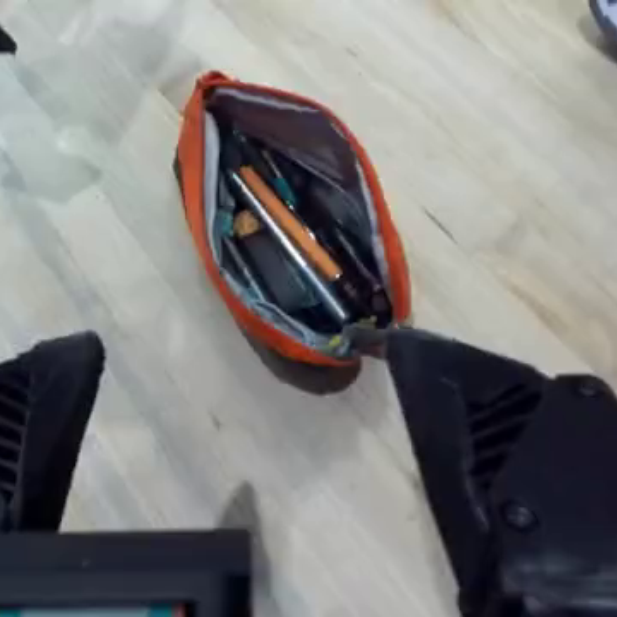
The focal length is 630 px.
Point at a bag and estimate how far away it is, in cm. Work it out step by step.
Pixel: (257, 125)
Edge pixels: (238, 80), (342, 363)
Apparent size = sqrt((342 - 238)**2 + (363 - 80)**2) = 302 px
Actual size ~ 19.1 cm
Distance = focal length * actual size / apparent size = 630 * 19.1 / 302 = 39.8 cm
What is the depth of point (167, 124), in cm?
52.1
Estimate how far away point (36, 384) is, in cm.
15.7
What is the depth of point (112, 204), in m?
0.498
